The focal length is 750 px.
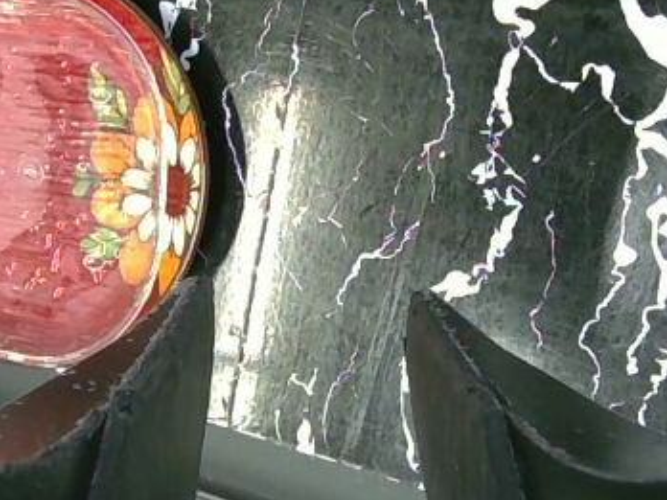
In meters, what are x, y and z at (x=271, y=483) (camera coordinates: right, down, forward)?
(-0.025, 0.094, 0.307)

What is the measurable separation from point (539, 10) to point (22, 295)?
0.228 meters

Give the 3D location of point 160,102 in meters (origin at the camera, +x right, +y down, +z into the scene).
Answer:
(-0.064, -0.054, 0.271)

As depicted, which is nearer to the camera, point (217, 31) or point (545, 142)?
point (545, 142)

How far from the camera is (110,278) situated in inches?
11.63

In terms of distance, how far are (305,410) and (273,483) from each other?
3.7 cm

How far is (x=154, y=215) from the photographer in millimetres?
287

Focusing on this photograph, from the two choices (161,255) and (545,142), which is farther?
(161,255)

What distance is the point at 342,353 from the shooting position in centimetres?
28.6

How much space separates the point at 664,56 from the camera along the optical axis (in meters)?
0.240

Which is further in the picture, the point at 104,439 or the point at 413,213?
the point at 413,213

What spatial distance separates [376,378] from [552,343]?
65 mm

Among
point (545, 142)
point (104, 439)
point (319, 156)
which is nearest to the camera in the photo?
point (104, 439)

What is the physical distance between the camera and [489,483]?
80mm

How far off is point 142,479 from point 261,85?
0.677 feet

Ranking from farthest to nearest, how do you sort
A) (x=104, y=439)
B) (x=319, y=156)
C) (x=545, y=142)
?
(x=319, y=156) > (x=545, y=142) > (x=104, y=439)

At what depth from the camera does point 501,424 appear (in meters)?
0.083

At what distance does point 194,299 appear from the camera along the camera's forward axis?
135mm

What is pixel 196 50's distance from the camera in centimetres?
28.3

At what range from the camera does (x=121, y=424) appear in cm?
8.3

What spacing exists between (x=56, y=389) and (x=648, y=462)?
0.220 feet

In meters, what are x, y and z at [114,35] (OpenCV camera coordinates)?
(-0.079, -0.078, 0.265)
